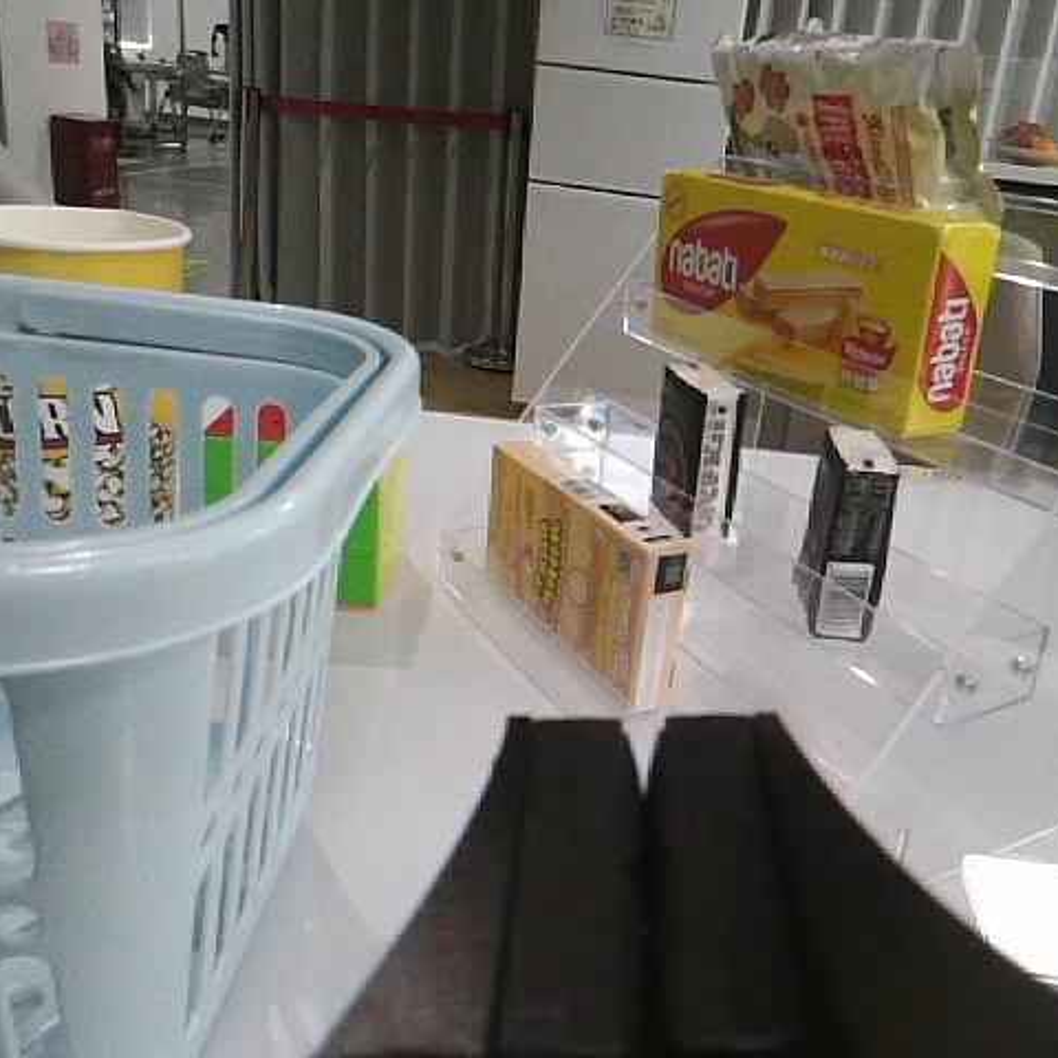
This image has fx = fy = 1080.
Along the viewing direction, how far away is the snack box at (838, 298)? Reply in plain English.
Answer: Depth: 481 mm.
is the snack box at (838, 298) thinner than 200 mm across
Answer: Yep
